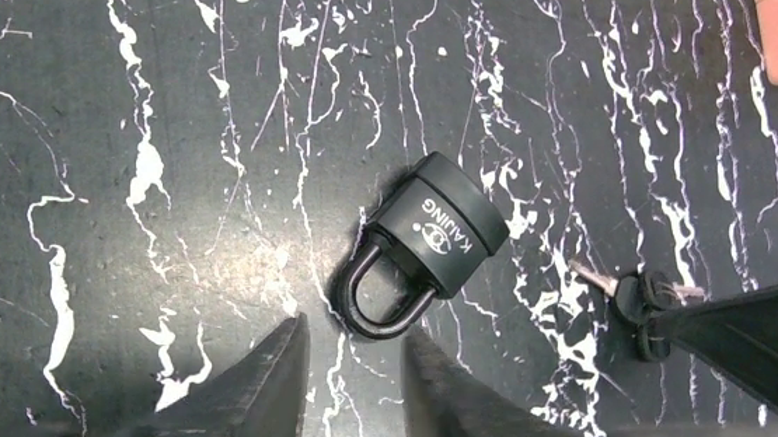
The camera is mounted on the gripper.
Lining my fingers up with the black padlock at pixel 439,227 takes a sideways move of 3.8 cm to the right.
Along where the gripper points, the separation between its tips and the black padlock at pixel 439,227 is 9.5 cm.
